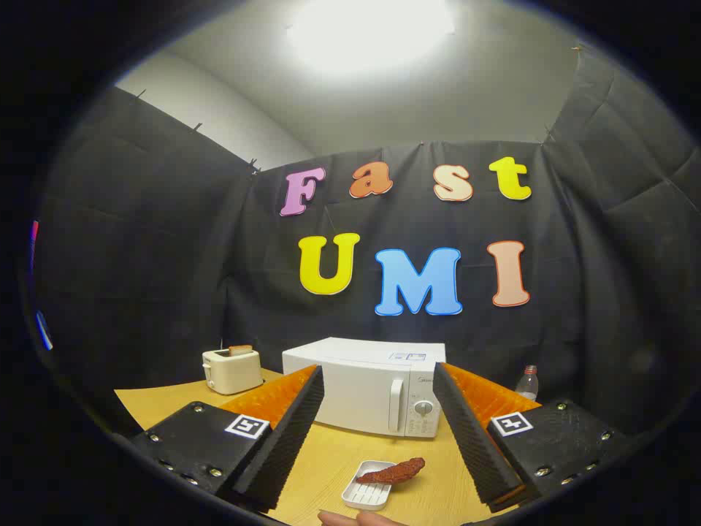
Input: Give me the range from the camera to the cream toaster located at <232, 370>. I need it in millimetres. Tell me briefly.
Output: 665 mm from the camera.
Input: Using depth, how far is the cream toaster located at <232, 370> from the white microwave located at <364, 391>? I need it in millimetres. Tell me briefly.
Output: They're about 489 mm apart.
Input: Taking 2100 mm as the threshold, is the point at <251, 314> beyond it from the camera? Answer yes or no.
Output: No
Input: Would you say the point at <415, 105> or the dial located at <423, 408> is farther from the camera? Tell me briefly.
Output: It would be the point at <415, 105>.
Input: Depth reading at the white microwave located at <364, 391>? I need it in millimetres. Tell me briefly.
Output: 459 mm, roughly.
